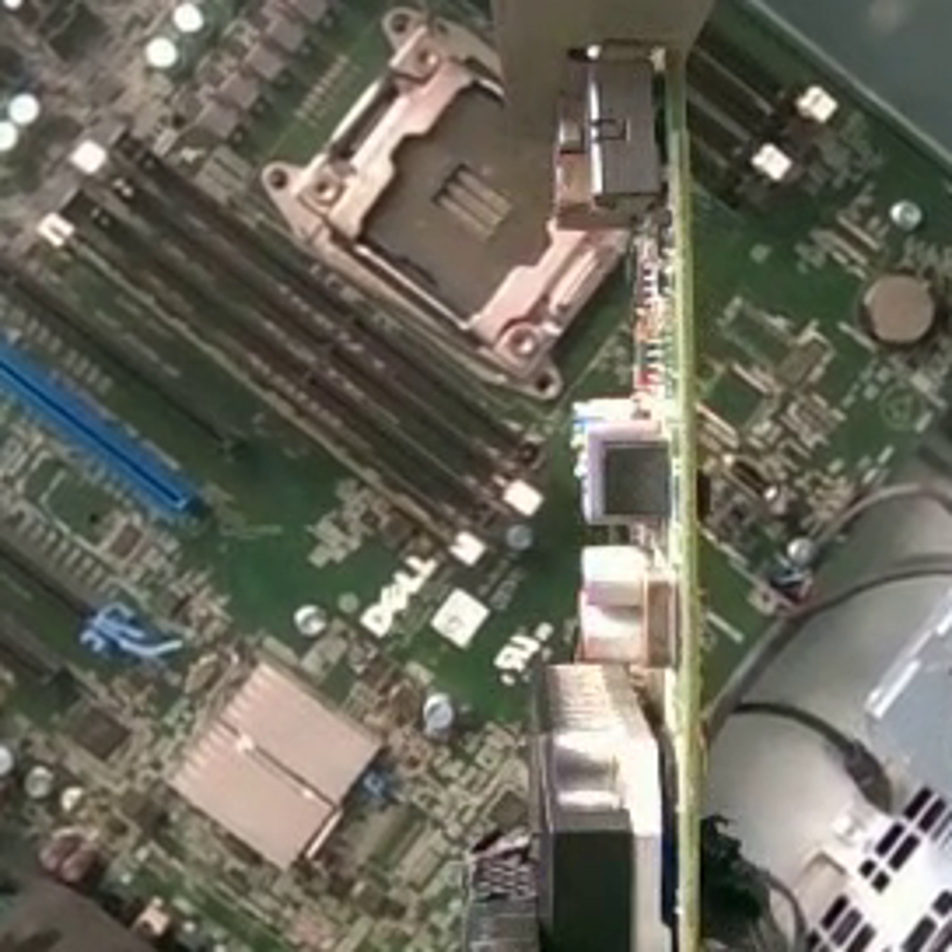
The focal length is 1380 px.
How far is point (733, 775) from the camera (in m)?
0.404
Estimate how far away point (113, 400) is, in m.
0.384
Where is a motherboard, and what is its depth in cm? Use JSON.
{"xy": [120, 484], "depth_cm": 38.5}
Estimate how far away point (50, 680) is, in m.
0.384
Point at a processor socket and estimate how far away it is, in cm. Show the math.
Position in the image: (418, 197)
Opposite edges: (351, 108), (587, 295)
Size in the image = √((587 - 351)² + (295 - 108)²) = 301 px
Physical size ≈ 8.4 cm
Distance = focal length · physical size / size in the image = 1380 · 8.4 / 301 = 38.5 cm
